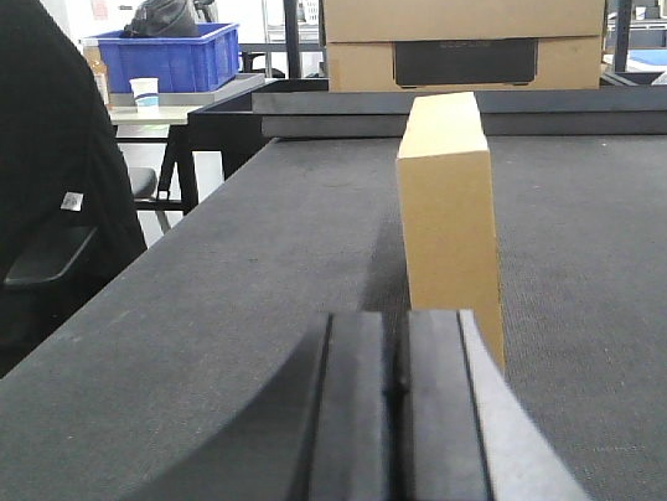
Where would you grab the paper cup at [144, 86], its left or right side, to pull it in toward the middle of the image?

Right.

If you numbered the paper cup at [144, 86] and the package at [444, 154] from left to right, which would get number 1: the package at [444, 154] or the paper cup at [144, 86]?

The paper cup.

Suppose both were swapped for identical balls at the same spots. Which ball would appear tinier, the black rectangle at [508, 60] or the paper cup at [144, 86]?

The paper cup.

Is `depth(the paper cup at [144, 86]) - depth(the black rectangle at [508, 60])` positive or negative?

Positive.

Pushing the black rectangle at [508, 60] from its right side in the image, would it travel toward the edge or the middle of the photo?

The middle.

